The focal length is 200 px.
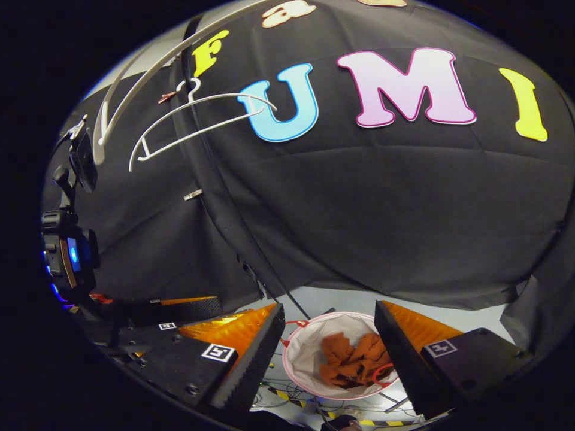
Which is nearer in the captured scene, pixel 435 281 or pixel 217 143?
pixel 435 281

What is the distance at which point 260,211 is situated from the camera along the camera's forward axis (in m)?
0.747

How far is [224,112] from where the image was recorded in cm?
59.0

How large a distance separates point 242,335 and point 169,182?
2.743 ft

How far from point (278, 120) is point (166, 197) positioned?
58.4 centimetres

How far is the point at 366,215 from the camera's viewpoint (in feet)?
1.674

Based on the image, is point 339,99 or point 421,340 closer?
point 421,340

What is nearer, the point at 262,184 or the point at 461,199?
the point at 461,199

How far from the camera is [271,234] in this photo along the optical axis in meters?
0.775

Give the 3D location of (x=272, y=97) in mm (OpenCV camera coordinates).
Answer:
(-66, -397, 469)

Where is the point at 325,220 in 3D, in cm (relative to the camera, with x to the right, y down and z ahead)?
(12.0, 1.8, 59.4)

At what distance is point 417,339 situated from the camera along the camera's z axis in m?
0.061

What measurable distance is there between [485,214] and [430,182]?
0.660 ft

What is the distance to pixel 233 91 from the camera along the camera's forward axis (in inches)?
20.13

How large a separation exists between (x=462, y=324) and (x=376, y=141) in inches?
27.51

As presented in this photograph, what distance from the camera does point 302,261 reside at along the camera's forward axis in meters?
0.759

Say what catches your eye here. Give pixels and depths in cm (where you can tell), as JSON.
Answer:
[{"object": "white hanger", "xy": [191, 122]}, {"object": "grey floor", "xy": [462, 316], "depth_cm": 33.3}]

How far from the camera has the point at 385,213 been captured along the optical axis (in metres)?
0.473
